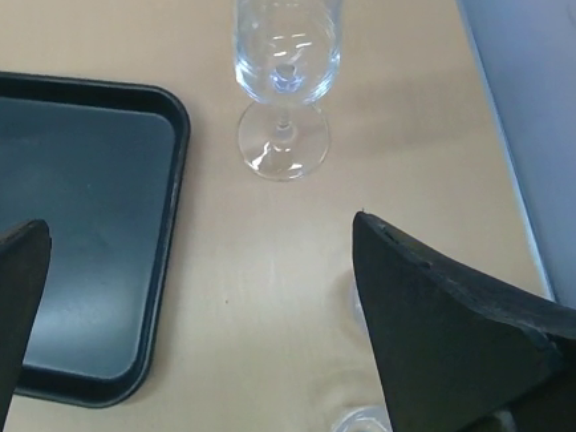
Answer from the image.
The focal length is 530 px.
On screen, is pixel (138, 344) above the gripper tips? no
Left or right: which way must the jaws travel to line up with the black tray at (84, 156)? left
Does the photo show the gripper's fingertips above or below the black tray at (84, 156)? below
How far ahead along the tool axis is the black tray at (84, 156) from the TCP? 7.8 inches
